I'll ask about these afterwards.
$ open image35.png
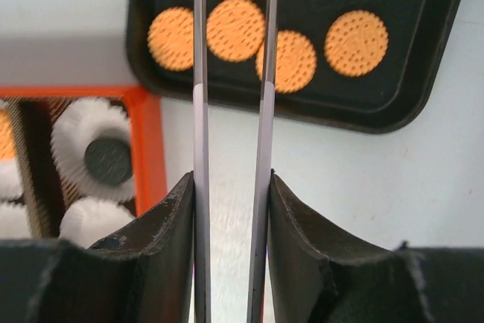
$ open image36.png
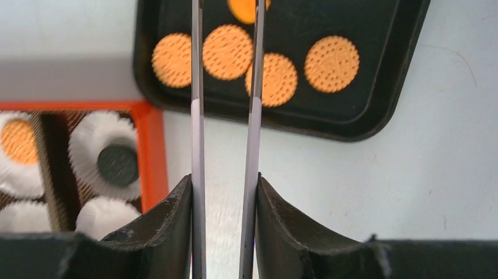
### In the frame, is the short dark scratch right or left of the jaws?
right

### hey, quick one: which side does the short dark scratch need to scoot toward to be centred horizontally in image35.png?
left

